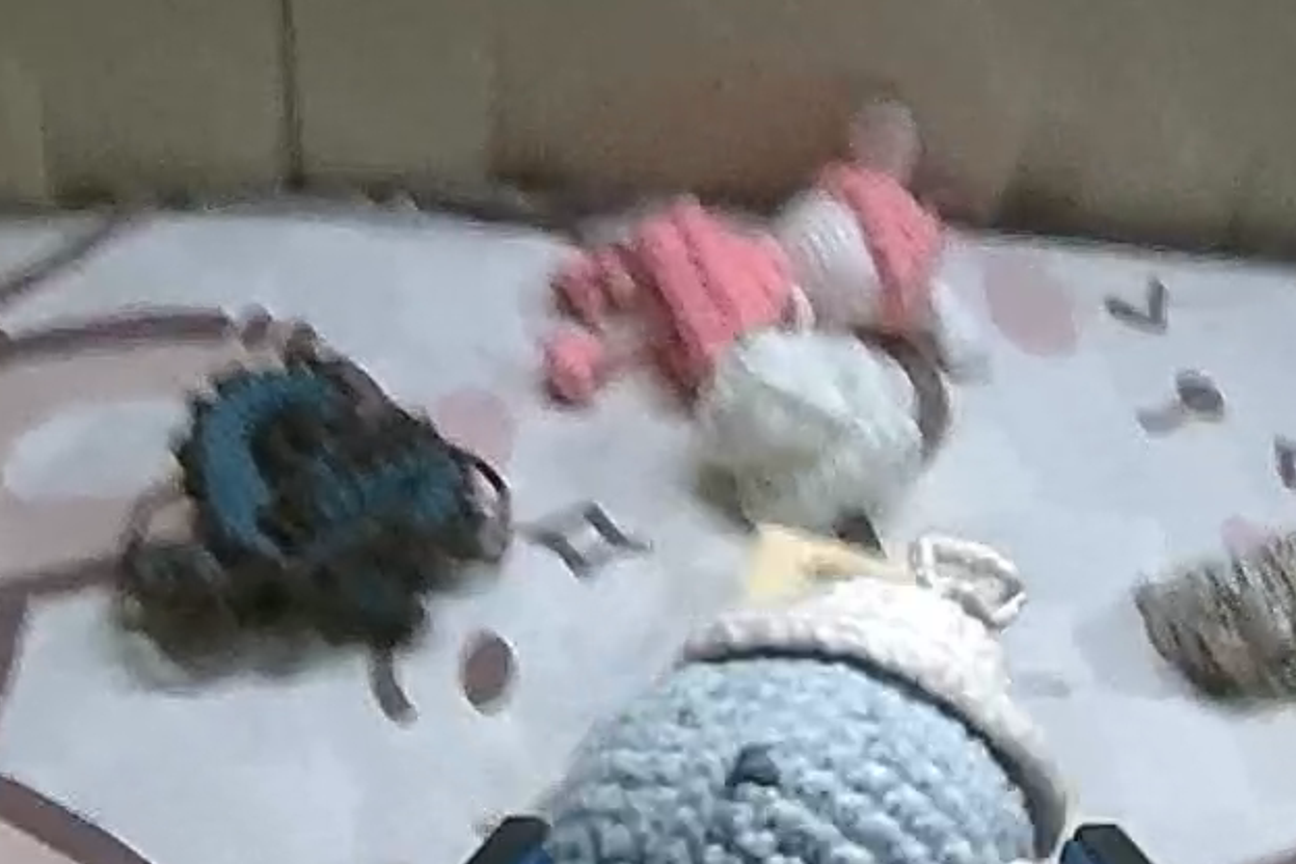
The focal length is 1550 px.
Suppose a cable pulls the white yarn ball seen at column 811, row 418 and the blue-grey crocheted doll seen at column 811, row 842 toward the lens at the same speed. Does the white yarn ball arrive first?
no
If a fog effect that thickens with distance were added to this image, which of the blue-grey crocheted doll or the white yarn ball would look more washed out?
the white yarn ball
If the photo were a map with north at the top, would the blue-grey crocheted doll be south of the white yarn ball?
yes
